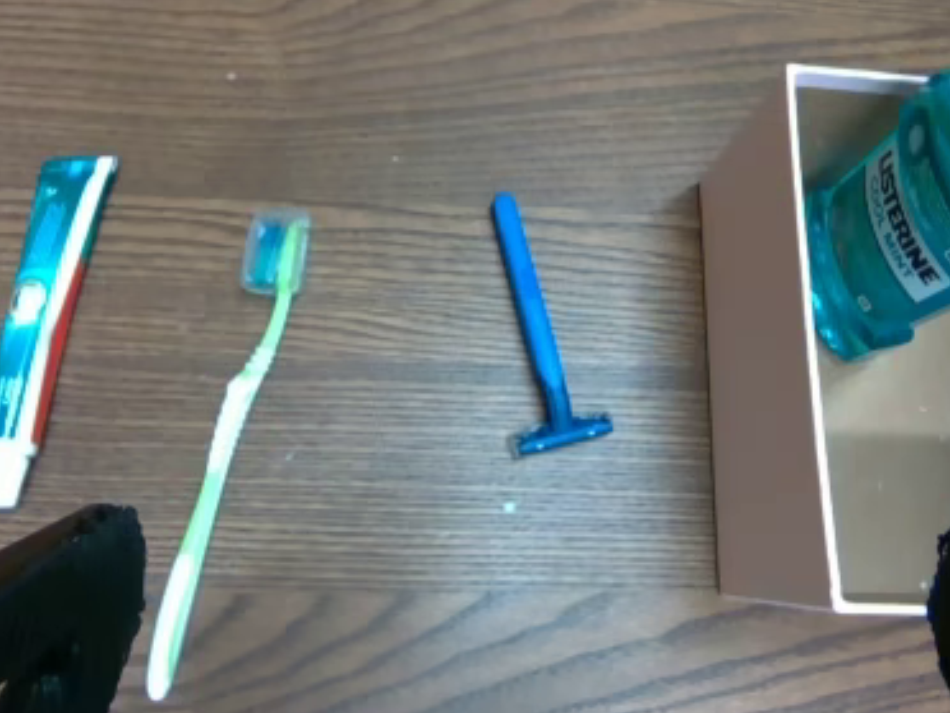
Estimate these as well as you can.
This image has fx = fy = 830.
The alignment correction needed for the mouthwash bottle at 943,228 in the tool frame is 131 mm to the right and 35 mm down.
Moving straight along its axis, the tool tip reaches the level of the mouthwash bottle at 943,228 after 171 mm.
